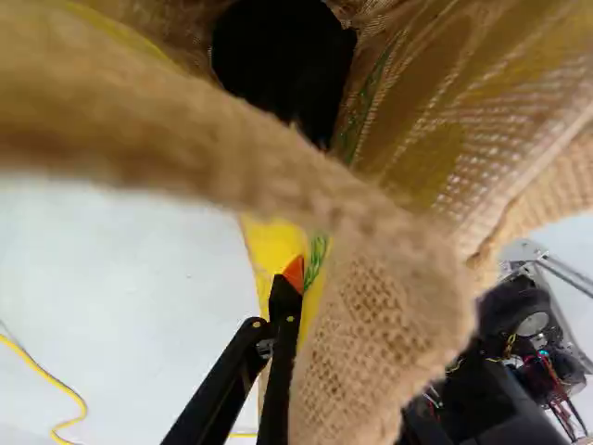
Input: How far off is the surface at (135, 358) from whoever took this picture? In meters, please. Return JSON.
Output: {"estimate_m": 0.533}
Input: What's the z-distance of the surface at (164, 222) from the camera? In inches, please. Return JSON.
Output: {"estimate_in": 14.7}
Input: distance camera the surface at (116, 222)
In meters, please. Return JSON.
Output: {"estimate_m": 0.367}
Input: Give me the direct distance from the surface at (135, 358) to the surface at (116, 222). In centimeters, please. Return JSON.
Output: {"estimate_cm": 37.6}
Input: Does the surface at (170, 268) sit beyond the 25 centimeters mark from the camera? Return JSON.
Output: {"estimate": true}
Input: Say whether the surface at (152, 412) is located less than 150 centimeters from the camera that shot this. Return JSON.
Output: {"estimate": true}
